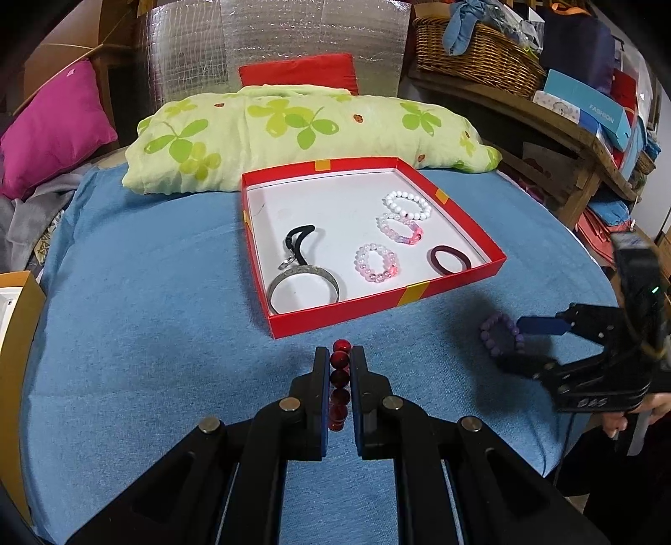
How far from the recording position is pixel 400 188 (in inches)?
14.68

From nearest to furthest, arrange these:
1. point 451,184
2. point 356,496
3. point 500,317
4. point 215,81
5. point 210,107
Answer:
point 356,496 → point 500,317 → point 210,107 → point 451,184 → point 215,81

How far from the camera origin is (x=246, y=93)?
21.76 inches

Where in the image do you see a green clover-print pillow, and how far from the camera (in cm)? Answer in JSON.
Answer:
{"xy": [302, 134], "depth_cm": 36.2}

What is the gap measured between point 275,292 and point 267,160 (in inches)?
9.70

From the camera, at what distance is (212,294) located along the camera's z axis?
0.23 metres

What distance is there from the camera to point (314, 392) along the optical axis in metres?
0.09

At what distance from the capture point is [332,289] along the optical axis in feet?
0.77

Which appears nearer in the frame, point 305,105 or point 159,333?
point 159,333

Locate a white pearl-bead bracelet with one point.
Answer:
(407, 206)

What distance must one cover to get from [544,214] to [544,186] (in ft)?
1.08

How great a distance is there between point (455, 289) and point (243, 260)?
0.22m

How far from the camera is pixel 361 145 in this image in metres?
0.39

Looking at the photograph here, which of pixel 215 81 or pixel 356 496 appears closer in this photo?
pixel 356 496

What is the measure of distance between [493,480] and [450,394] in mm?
148

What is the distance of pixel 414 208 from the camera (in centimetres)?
33.7

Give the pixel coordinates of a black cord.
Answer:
(298, 239)

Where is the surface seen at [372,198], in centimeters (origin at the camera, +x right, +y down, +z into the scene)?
(5.2, -12.5, 34.2)

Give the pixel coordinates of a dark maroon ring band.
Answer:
[451, 260]

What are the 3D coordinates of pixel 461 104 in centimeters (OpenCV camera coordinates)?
(57.7, -83.7, 84.4)

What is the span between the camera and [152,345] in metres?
0.18

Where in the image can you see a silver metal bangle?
[304, 285]

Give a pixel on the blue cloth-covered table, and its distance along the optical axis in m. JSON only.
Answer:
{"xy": [147, 315], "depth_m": 0.204}
